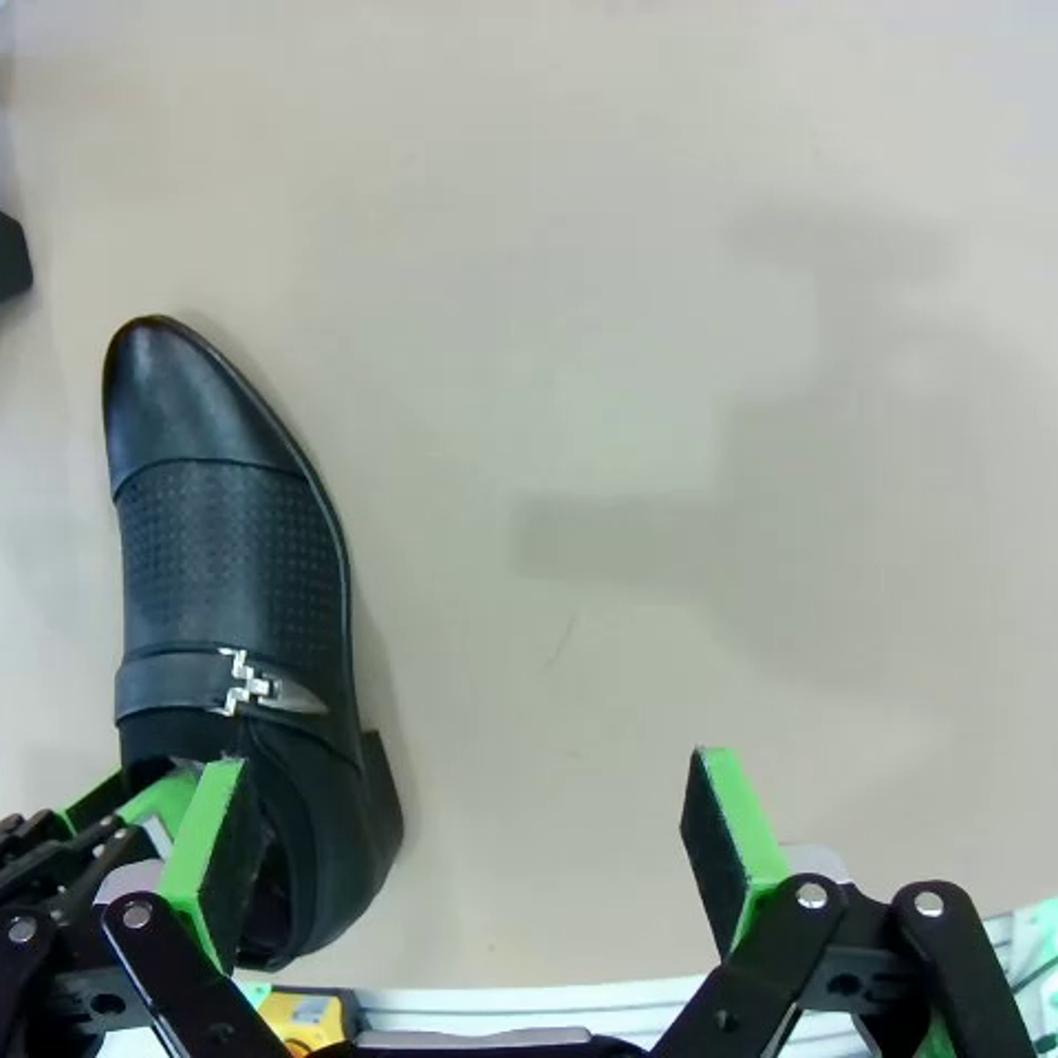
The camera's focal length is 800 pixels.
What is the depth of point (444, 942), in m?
0.377
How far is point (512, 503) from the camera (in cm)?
31.0
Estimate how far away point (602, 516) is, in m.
0.301
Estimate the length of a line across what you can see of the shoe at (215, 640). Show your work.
Actual size ≈ 9.3 cm
Opposite edges: (125, 660), (349, 613)
Apparent size = √((349 - 125)² + (660 - 613)²) = 229 px
